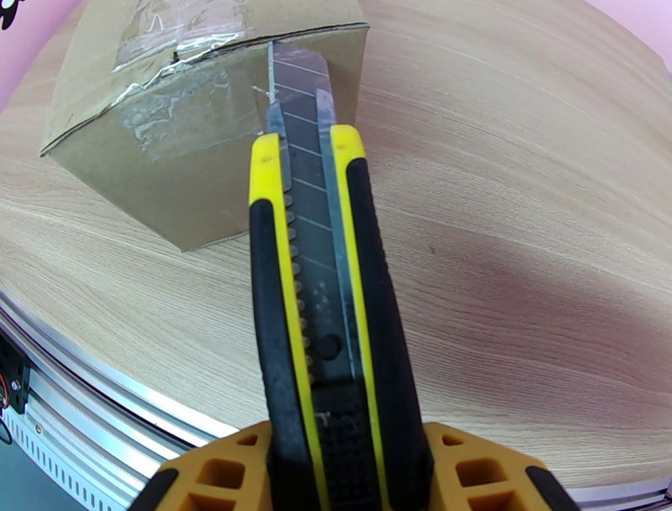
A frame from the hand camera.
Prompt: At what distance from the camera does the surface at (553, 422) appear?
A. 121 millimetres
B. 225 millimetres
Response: B. 225 millimetres

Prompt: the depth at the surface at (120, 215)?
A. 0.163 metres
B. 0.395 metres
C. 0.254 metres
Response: C. 0.254 metres

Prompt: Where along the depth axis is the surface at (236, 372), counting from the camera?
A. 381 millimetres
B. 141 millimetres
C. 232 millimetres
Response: C. 232 millimetres

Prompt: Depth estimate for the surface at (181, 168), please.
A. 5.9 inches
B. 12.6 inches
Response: A. 5.9 inches

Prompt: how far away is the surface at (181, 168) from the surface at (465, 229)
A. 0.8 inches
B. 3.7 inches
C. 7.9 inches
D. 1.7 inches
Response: C. 7.9 inches

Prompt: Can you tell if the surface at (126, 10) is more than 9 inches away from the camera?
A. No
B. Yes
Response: A. No

